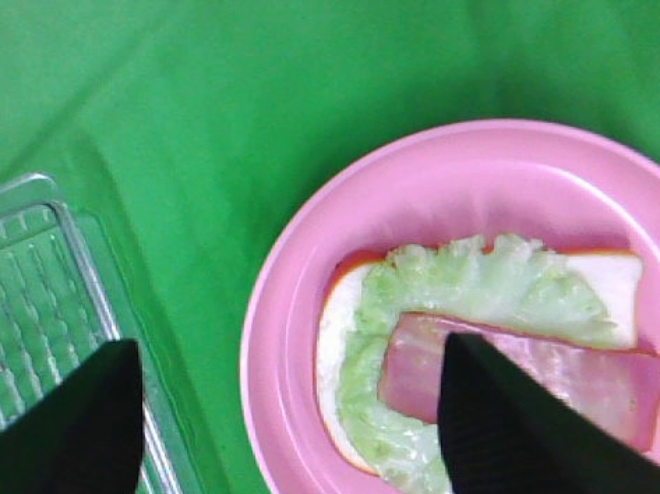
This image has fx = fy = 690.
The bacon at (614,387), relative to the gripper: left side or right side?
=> right
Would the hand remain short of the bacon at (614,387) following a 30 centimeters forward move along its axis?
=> No.
